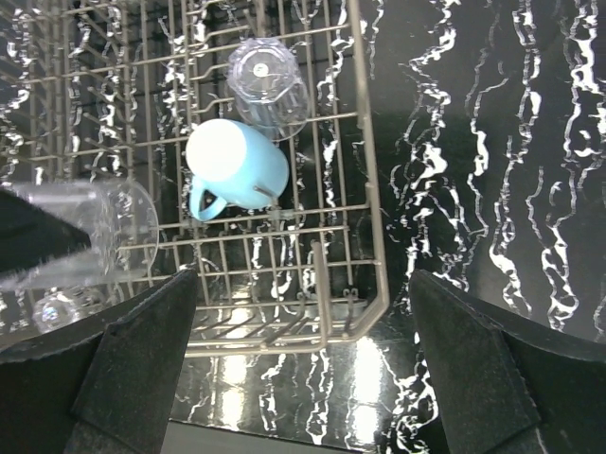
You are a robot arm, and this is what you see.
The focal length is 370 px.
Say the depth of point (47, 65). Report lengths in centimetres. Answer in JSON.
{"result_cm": 55.0}
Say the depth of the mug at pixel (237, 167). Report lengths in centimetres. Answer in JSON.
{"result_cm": 33.0}
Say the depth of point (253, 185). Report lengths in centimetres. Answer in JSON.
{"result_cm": 35.8}
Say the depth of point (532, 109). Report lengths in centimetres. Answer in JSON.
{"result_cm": 42.3}
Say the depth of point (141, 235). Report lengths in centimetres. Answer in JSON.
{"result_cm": 28.9}
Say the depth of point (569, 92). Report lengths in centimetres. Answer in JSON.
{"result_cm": 41.7}
